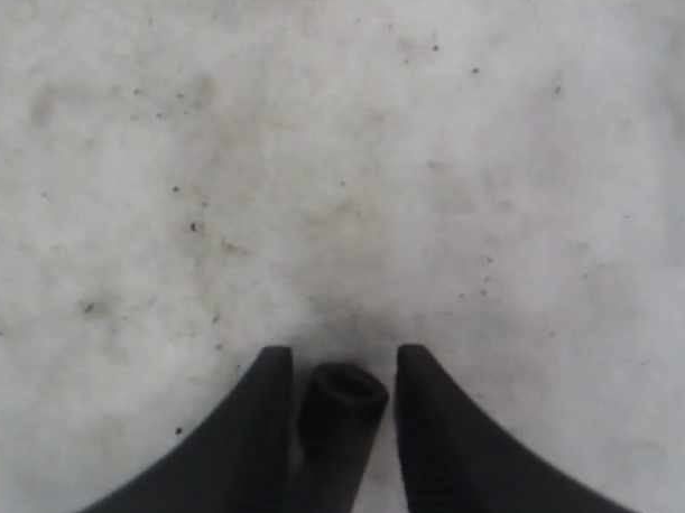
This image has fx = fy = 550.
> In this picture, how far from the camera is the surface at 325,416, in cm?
Roughly 11.7cm.
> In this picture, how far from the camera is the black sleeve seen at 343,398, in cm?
Roughly 11.7cm.
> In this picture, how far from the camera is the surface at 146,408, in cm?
Roughly 13.1cm.
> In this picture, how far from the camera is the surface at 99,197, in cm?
Roughly 11.7cm.
